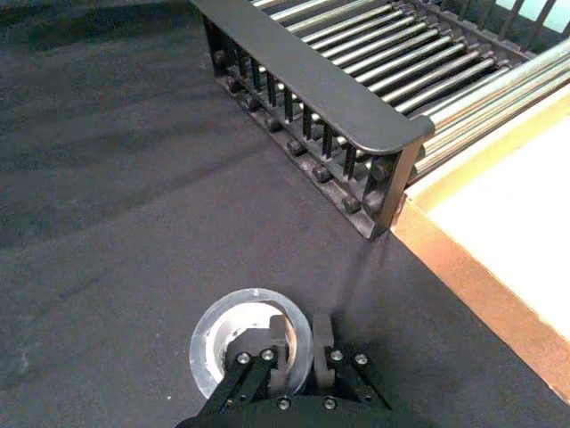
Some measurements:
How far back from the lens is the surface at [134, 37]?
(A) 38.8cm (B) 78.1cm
(A) 38.8cm
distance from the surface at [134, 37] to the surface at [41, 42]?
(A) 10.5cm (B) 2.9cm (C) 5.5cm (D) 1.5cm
(A) 10.5cm
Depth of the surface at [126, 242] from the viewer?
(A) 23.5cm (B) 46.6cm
(A) 23.5cm
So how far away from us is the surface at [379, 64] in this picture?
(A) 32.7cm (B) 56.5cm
(A) 32.7cm
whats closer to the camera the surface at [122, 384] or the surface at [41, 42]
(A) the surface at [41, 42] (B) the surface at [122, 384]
(B) the surface at [122, 384]
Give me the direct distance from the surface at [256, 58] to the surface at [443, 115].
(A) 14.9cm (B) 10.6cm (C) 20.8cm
(B) 10.6cm
